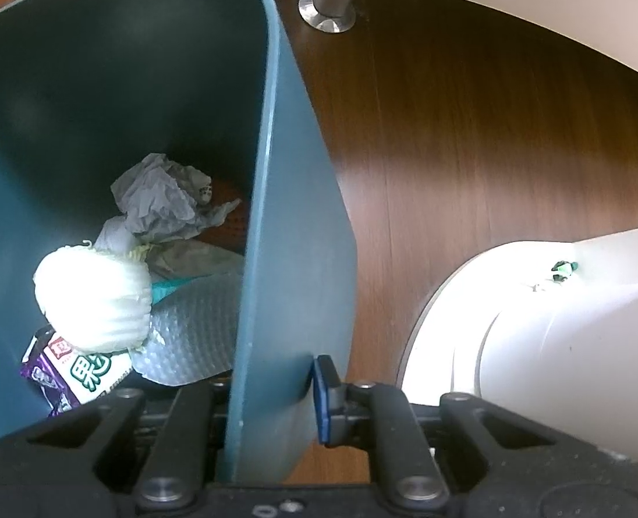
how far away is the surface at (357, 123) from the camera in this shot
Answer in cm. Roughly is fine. 47 cm
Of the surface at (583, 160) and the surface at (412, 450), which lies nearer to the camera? The surface at (412, 450)
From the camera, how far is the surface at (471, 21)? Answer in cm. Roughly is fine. 55 cm
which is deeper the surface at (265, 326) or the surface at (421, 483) The surface at (265, 326)
